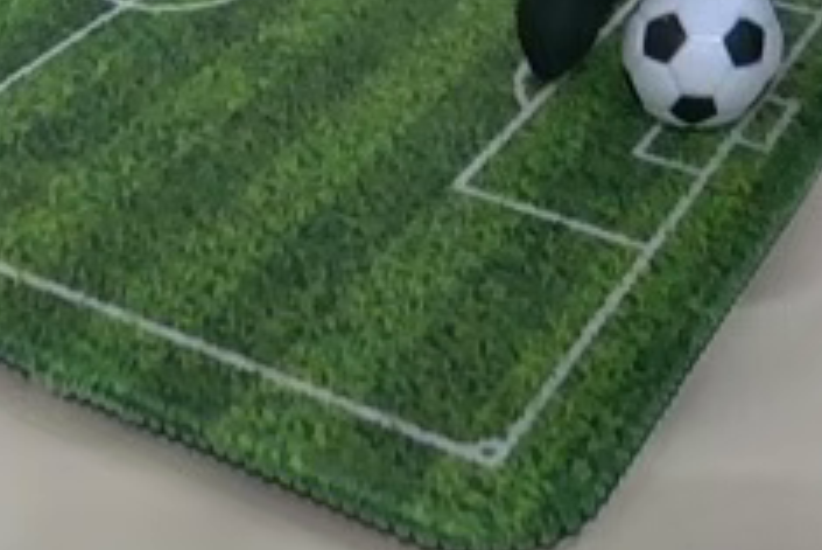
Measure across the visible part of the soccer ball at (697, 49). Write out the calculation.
Physical size: about 2.2 cm
Opposite edges: (624, 49), (781, 49)
Apparent size = 781 - 624 = 157 px
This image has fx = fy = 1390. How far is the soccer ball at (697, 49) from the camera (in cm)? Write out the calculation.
Depth = focal length * physical size / apparent size = 1390 * 2.2 / 157 = 19.5 cm
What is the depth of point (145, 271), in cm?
17.7
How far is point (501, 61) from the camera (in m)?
0.214
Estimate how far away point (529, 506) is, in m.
0.146
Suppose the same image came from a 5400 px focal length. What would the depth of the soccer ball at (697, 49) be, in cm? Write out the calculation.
Depth = focal length * physical size / apparent size = 5400 * 2.2 / 157 = 75.7 cm
